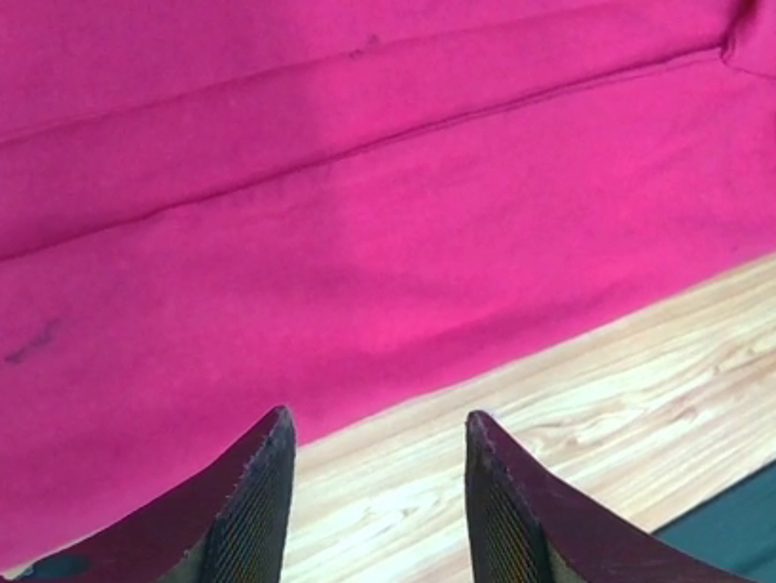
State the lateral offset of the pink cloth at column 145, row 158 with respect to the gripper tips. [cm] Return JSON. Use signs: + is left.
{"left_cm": 7.3}
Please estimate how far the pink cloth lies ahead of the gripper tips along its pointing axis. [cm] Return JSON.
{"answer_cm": 10.8}
